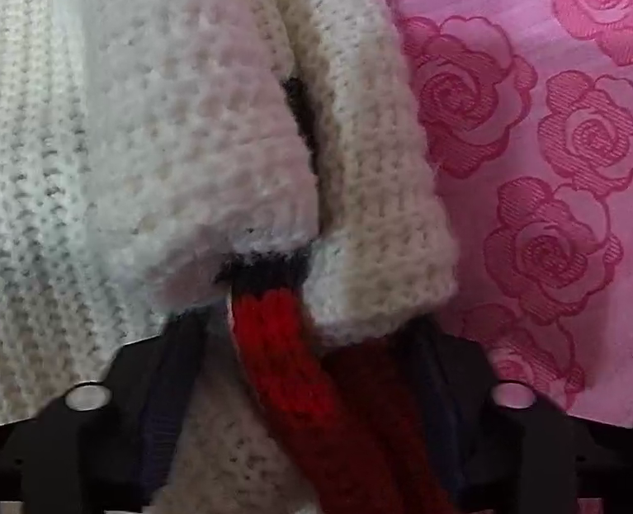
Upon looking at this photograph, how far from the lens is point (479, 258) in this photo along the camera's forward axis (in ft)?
0.38

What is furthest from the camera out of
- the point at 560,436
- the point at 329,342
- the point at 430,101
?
the point at 430,101

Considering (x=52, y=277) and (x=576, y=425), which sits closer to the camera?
(x=576, y=425)

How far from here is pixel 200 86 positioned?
0.07m

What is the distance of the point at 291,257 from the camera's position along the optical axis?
3.66 inches

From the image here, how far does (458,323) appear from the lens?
11.8 cm

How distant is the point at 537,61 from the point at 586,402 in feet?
0.26

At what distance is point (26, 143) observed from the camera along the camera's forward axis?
9.6 centimetres

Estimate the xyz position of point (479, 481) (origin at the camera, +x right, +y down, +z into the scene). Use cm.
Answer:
(2.4, 3.4, 6.8)

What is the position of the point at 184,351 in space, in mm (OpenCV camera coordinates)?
(-25, 19, 96)

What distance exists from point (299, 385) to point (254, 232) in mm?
30

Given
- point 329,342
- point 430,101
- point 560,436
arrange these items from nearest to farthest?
point 560,436 < point 329,342 < point 430,101

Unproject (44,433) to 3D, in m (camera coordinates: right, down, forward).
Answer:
(-0.041, 0.029, 0.068)

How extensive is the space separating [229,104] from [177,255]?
2.5 cm

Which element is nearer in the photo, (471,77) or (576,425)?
(576,425)

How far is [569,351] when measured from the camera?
0.346 feet

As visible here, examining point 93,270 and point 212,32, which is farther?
point 93,270

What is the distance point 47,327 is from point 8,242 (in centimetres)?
2.1

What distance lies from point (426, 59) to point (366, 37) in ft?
0.09

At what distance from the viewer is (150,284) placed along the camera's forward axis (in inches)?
3.29

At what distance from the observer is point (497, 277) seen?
4.47 inches

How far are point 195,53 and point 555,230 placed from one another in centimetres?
8.4

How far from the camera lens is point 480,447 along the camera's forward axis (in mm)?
74
